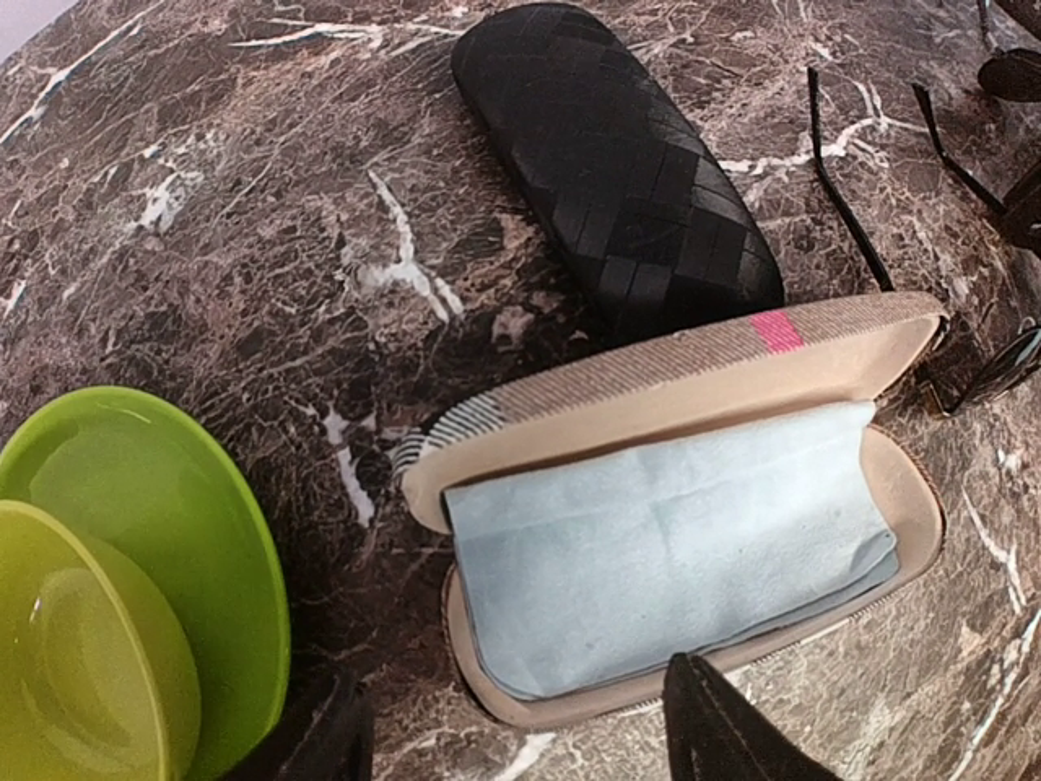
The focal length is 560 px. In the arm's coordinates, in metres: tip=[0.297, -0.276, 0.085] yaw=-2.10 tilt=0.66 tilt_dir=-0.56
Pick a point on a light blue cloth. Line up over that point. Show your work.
Light blue cloth: at (623, 560)
Spot straight below the gripper: (514, 637)
Offset right in the image ≈ 0.032 m
Offset up in the image ≈ 0.021 m
Image right, in the arm's axes = (cos(yaw), sin(yaw)) = (cos(-2.10), sin(-2.10)) = (-0.505, -0.863)
Image up, in the arm's axes = (-sin(yaw), cos(yaw)) = (0.863, -0.505)
Move = offset right × image right + offset up × image up = 0.032 × (-0.505, -0.863) + 0.021 × (0.863, -0.505) = (0.002, -0.038) m
Goal = tip + move = (0.297, -0.276) + (0.002, -0.038) = (0.299, -0.314) m
Distance to move = √(0.002² + (-0.038)²) = 0.038 m
Lined up before the move (within 0.02 m)? 0.038 ≥ 0.02, so no
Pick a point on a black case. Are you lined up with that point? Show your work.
Black case: at (644, 218)
Spot straight below the gripper: (514, 637)
Offset right in the image ≈ 0.039 m
Offset up in the image ≈ 0.116 m
Image right, in the arm's axes = (cos(yaw), sin(yaw)) = (cos(-2.10), sin(-2.10)) = (-0.505, -0.863)
Image up, in the arm's axes = (-sin(yaw), cos(yaw)) = (0.863, -0.505)
Move = offset right × image right + offset up × image up = 0.039 × (-0.505, -0.863) + 0.116 × (0.863, -0.505) = (0.080, -0.092) m
Goal = tip + move = (0.297, -0.276) + (0.080, -0.092) = (0.377, -0.368) m
Distance to move = √(0.080² + (-0.092)²) = 0.122 m
Lined up (within 0.02 m)? 0.122 ≥ 0.02, so no
